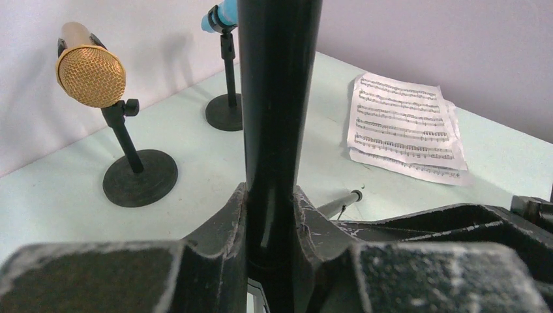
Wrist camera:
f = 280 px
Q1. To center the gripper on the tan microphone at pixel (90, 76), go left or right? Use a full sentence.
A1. From the hand's current position, the tan microphone at pixel (90, 76) is to the left.

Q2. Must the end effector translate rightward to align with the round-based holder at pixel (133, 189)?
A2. no

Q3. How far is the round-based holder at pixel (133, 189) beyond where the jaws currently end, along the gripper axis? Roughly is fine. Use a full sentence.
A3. Looking down the gripper's axis, the fingertips are behind the round-based holder at pixel (133, 189) by 15 cm.

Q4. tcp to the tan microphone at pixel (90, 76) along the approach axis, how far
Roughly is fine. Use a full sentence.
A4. For the fingertips to be even with the tan microphone at pixel (90, 76), the arm must advance 10 cm.

